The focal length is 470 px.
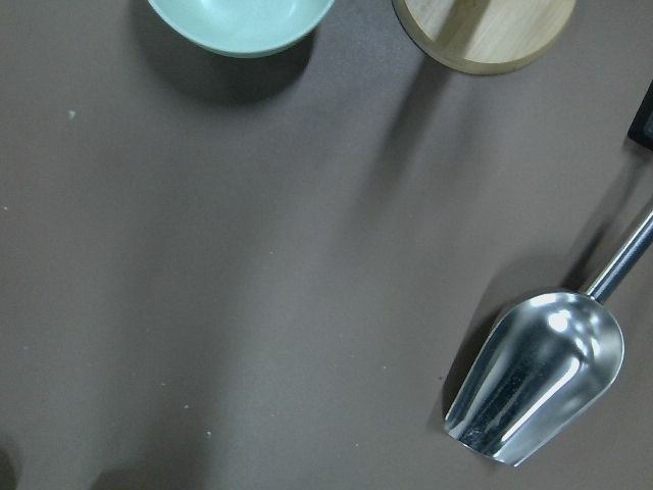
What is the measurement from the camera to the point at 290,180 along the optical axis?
35.5cm

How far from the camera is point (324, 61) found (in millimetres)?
355

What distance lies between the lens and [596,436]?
385 millimetres

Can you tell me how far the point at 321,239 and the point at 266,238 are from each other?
42 mm

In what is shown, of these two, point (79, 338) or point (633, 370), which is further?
point (633, 370)

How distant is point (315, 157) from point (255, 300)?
4.61 inches

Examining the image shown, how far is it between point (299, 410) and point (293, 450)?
0.031m

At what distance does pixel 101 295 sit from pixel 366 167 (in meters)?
0.218

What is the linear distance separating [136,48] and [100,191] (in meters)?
0.107

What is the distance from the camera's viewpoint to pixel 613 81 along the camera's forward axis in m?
0.376

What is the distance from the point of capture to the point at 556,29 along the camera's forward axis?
360 mm

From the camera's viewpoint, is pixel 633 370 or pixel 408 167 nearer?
pixel 408 167

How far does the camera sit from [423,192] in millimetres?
365

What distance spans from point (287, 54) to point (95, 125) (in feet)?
0.488

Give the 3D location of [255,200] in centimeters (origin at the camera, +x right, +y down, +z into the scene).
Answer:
(-5.4, -3.2, 35.3)

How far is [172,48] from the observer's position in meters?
0.344

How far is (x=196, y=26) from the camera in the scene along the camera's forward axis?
0.325 m

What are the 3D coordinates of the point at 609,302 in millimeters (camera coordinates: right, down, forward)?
(229, 48, 382)

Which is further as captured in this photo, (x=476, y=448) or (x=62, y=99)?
(x=476, y=448)

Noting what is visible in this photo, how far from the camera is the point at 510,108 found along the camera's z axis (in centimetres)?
36.9

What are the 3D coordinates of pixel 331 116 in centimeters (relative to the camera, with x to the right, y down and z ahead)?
(0.2, -9.6, 35.6)
